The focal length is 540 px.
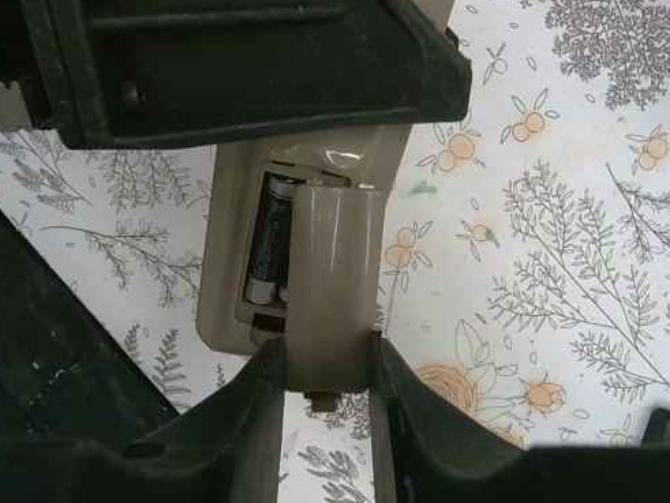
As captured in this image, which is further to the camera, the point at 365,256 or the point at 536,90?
the point at 536,90

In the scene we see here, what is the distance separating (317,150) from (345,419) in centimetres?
17.7

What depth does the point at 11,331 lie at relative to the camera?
0.275 metres

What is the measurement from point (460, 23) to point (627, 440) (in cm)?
22.6

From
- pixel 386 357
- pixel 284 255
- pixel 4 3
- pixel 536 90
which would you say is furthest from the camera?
pixel 536 90

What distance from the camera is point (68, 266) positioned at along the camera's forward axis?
10.61 inches

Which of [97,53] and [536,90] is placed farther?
[536,90]

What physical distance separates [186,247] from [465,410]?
16.5cm

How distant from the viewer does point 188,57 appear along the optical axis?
0.111 m

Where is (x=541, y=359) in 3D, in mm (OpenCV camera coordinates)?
(104, 55, 269)

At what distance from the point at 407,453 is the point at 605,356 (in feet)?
0.760

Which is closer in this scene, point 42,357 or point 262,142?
point 262,142

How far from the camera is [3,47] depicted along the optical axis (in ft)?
0.317

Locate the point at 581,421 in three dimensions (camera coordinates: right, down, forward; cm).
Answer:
(12.7, 8.8, 27.1)

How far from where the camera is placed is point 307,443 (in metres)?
0.274

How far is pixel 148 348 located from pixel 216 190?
154 mm

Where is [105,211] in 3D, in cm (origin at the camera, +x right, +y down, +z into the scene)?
(-11.4, -2.0, 26.7)

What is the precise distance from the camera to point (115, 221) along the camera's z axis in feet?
0.878

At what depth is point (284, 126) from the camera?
11.7 centimetres

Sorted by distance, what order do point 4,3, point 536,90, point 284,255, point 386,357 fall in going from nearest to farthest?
point 4,3, point 386,357, point 284,255, point 536,90

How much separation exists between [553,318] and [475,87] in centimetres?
12.0

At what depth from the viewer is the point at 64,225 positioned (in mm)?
268

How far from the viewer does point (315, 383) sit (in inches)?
5.66
